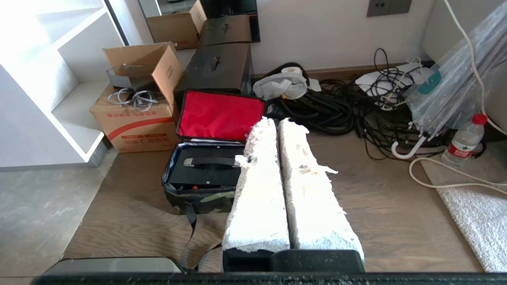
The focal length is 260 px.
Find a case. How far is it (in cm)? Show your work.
Position in the image: (220, 115)
Opposite edges: (195, 211), (226, 93)
Span in the image = √((226 - 195)² + (211 - 93)²) = 122 px
Real span ≈ 41.3 cm
Distance = focal length · real span / span in the image = 260 · 41.3 / 122 = 88.0 cm
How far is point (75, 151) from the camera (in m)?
0.891
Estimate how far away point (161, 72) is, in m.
0.903
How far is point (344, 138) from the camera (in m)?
1.026
